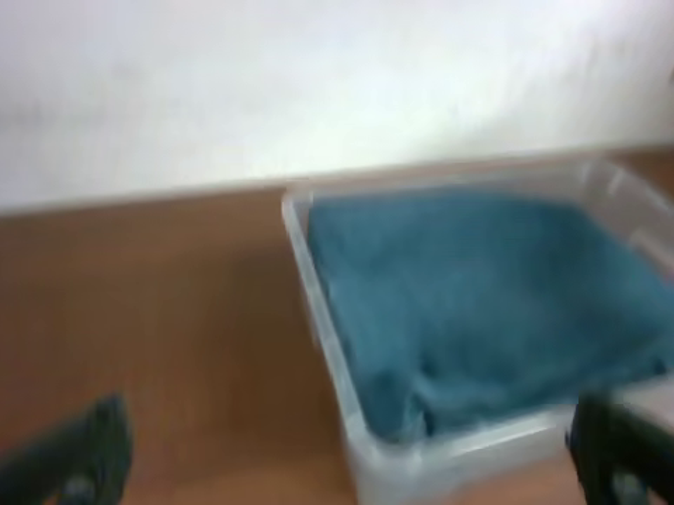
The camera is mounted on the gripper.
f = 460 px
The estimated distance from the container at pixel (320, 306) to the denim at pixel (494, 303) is 14 cm.
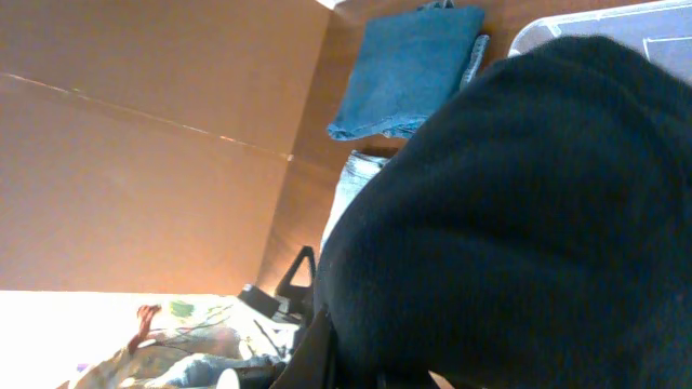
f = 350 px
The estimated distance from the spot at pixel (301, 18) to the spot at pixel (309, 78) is 15 cm.
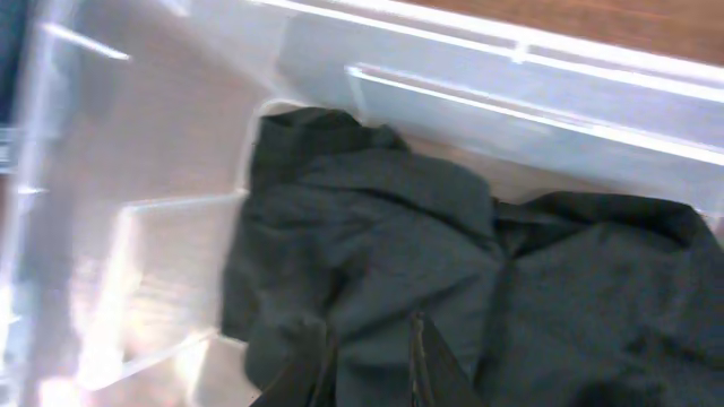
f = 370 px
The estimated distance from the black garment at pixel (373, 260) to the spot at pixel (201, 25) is 21 cm.
